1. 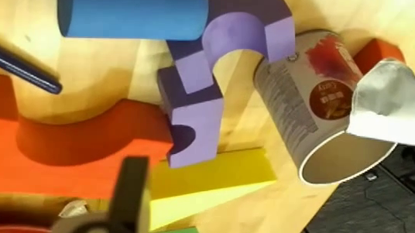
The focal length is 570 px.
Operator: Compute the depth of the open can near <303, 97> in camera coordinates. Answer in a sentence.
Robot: It's about 38.9 centimeters away.
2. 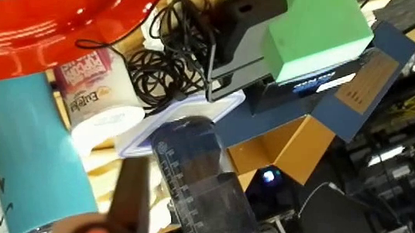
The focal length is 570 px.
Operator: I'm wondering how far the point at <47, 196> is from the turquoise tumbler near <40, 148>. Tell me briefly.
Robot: Roughly 5.3 centimeters.
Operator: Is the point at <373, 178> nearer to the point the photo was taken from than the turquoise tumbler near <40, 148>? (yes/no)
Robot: No.
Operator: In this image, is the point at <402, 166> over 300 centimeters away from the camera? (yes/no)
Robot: Yes.
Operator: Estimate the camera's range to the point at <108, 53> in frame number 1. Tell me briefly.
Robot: Somewhere near 36.5 centimeters.
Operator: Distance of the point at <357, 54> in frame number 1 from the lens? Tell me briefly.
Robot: Estimated at 45.5 centimeters.
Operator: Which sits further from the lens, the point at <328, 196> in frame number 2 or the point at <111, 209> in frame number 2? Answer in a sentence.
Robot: That would be the point at <328, 196> in frame number 2.
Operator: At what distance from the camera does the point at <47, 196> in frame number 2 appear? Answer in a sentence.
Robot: It's about 53.6 centimeters away.
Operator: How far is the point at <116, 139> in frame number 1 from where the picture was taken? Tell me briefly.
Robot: Depth: 39.9 centimeters.
